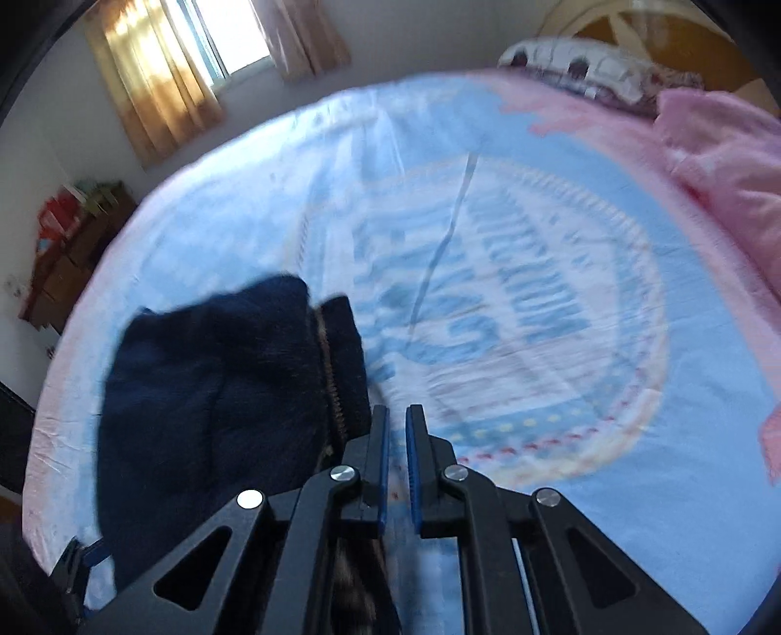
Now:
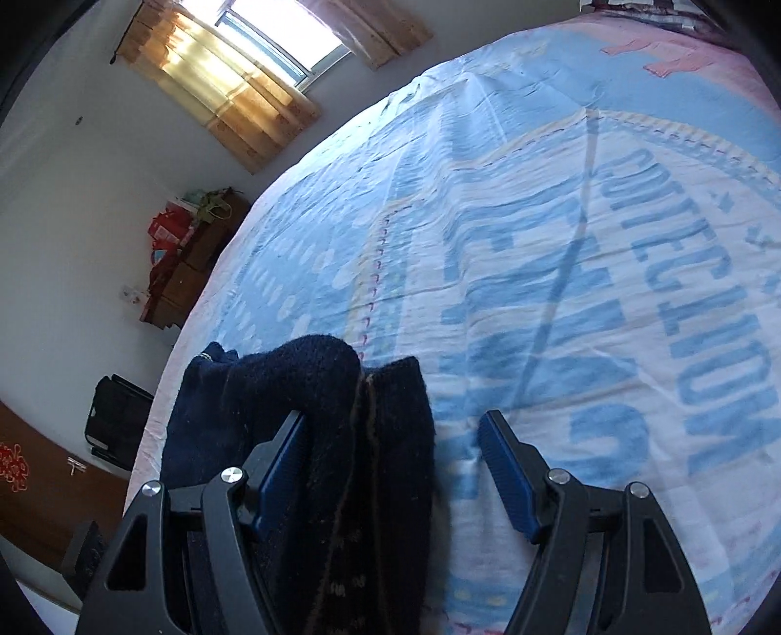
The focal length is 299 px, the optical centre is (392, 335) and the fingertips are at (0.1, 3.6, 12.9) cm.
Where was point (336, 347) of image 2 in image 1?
[299, 282]
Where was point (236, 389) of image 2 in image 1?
[208, 320]
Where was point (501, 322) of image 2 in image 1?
[396, 280]
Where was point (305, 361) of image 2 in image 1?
[275, 290]
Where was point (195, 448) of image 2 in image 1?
[148, 386]
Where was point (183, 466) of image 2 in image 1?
[132, 406]
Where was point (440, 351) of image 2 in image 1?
[355, 299]
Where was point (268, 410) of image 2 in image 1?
[243, 330]
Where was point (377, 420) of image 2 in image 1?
[326, 327]
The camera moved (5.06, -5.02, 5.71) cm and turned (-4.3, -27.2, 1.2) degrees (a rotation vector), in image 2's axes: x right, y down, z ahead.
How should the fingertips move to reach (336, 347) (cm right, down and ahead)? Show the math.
Same point in image 1: (299, 282)
Lens distortion: small
Corrected for the turn = (299, 282) rotated by (4.3, 27.2, -1.2) degrees = (443, 261)
Disparity in x = 443 - 336 = 107 px
Pixels from centre = 443 - 392 = 51 px
Depth = (focal length * move right - pixels from centre * move ahead) / disparity = (299 * 5.06 - 51 * 5.71) / 107 = (1512.94 - 291.21) / 107 = 1221.73 / 107 = 11.4 cm
Right of the camera = (x - centre x) * depth / focal length = (336 - 392) * 11.4 / 299 = -2.1 cm
Down from the camera = (y - centre y) * depth / focal length = (347 - 335) * 11.4 / 299 = 0.5 cm
Offset = (right, down, depth) - fingertips = (-2.1, 0.5, 11.4) - (0.1, 3.6, 12.9) = (-2.2, -3.1, -1.5) cm
Would closing now pinch that exact spot? no
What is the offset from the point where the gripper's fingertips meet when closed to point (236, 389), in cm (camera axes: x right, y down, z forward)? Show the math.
Same point in image 1: (208, 320)
Lens distortion: large, but it has little effect on this depth
Corrected for the turn = (208, 320) rotated by (4.3, 27.2, -1.2) degrees = (368, 303)
Disparity in x = 368 - 236 = 132 px
Pixels from centre = 368 - 392 = -24 px
Depth = (focal length * move right - pixels from centre * move ahead) / disparity = (299 * 5.06 - (-24) * 5.71) / 132 = (1512.94 - (-137.04)) / 132 = 1649.98 / 132 = 12.5 cm
Right of the camera ≈ -7.3 cm
Down from the camera ≈ 2.5 cm
Offset = (right, down, depth) - fingertips = (-7.3, 2.5, 12.5) - (0.1, 3.6, 12.9) = (-7.4, -1.1, -0.4) cm
Would closing now pinch that exact spot? no
